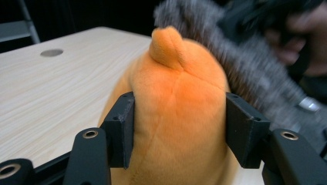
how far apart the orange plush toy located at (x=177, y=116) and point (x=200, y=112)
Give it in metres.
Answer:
0.011 meters.
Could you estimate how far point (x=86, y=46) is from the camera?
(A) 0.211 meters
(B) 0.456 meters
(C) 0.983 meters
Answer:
(B) 0.456 meters
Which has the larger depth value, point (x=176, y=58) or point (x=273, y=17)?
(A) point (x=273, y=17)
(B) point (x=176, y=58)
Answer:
(A) point (x=273, y=17)
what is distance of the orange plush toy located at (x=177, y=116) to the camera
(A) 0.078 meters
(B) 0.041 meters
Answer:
(A) 0.078 meters
